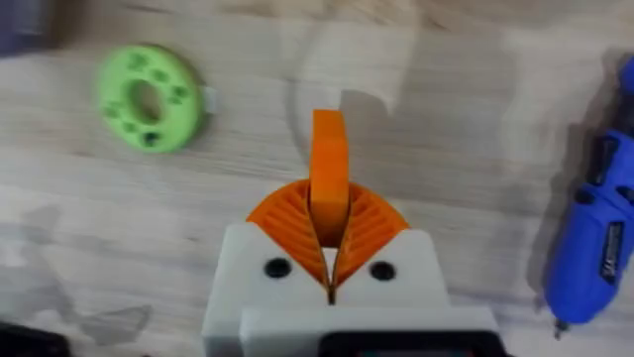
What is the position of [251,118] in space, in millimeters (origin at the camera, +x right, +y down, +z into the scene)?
(-61, -47, 315)

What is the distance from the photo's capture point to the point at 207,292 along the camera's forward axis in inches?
15.33

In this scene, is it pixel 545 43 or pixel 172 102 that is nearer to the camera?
pixel 545 43

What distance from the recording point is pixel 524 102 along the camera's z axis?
27.9 cm

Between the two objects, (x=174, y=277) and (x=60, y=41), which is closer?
(x=60, y=41)

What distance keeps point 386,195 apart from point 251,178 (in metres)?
0.12

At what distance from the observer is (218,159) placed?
0.33 meters

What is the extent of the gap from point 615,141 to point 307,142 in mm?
226

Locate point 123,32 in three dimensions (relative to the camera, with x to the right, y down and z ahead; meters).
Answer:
(-0.166, -0.118, 0.303)

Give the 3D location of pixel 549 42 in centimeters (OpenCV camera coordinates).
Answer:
(16.5, -9.5, 26.2)

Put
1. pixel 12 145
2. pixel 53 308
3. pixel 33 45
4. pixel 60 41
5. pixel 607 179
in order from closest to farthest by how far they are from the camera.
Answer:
1. pixel 607 179
2. pixel 33 45
3. pixel 60 41
4. pixel 12 145
5. pixel 53 308

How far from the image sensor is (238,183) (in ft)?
1.11

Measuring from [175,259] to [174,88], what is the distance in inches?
7.30

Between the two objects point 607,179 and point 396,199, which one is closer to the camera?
point 607,179

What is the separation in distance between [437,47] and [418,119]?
0.06m

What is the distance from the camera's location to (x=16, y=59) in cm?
32.7

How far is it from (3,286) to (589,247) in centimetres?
61.1

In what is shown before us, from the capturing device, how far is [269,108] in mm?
310

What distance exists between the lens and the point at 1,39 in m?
0.26

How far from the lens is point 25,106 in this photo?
0.34 meters

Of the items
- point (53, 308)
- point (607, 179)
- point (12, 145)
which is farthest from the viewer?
point (53, 308)

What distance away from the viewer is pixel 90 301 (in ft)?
1.38

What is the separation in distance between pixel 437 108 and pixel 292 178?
0.14m
